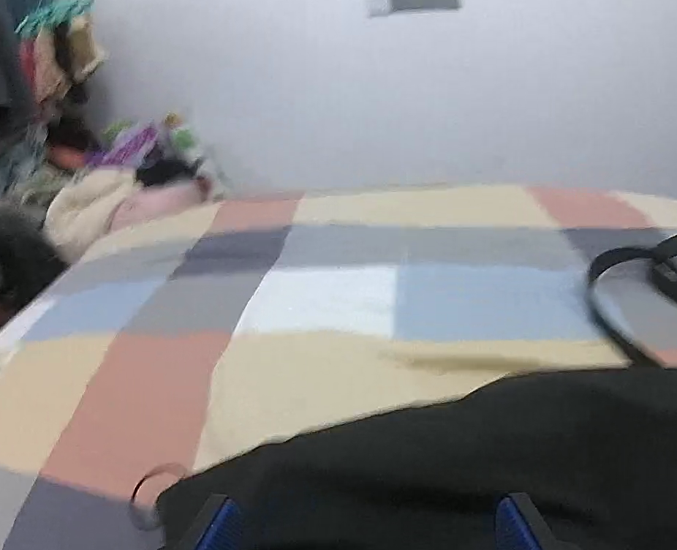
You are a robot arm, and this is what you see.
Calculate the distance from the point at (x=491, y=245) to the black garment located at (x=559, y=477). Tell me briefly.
Roughly 52.5 cm.
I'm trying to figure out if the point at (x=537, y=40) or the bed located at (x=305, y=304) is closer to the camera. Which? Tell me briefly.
Should be the bed located at (x=305, y=304).
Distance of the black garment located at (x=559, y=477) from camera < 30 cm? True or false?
True
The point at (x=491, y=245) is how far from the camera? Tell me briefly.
Approximately 62.5 cm.
